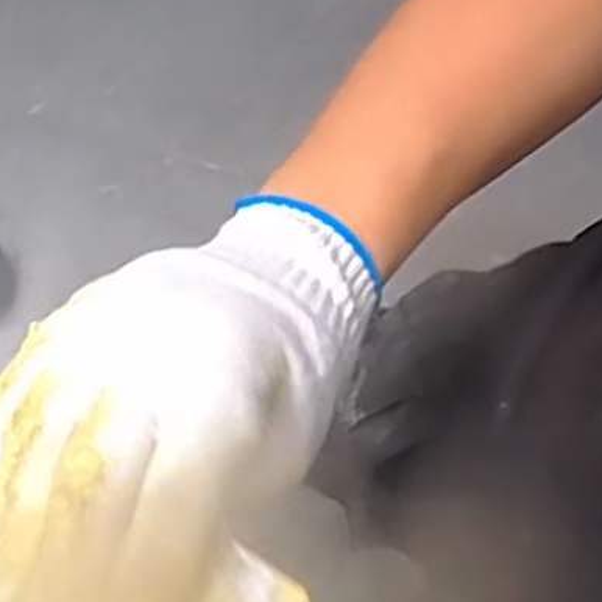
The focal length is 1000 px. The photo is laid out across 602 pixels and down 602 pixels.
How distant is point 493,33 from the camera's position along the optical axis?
37.5cm

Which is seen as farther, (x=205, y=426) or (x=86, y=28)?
(x=86, y=28)

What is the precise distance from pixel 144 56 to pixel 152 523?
1.36 m

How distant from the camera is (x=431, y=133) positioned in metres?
0.36

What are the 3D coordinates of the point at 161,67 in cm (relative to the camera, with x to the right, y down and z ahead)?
(-21.4, -35.5, 154.4)

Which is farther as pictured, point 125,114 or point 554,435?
point 125,114

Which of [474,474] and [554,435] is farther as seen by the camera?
[474,474]

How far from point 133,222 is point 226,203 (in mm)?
148

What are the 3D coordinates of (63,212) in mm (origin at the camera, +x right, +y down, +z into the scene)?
(-355, -130, 1483)

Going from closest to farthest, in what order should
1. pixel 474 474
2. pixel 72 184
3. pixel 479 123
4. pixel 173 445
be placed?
pixel 173 445 < pixel 479 123 < pixel 474 474 < pixel 72 184

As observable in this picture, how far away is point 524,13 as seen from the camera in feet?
1.24

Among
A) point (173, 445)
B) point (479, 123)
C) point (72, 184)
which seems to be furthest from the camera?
point (72, 184)

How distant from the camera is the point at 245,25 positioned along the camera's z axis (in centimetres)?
157.1

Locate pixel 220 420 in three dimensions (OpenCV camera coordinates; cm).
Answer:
(-2.3, 3.4, 27.9)

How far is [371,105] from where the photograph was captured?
377 mm

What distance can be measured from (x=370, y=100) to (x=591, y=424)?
14.6 cm

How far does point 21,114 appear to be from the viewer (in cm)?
150.5

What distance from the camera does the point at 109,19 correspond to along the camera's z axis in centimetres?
155.2

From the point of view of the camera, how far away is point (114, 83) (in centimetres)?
153.2

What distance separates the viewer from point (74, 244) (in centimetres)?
150.5

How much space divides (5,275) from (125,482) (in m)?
1.25

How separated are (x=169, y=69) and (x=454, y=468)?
1.21 meters

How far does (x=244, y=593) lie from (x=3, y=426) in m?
0.09
